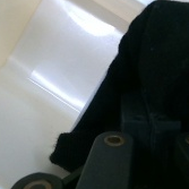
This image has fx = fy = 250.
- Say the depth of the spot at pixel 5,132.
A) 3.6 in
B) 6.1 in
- A)
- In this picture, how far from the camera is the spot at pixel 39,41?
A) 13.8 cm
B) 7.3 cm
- A)
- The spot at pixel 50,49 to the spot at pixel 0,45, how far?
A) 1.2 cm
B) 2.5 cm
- B)
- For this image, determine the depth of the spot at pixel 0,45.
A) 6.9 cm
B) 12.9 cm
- B)
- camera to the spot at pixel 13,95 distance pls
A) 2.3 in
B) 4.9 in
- B)
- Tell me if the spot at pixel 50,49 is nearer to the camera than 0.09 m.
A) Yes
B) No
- B)
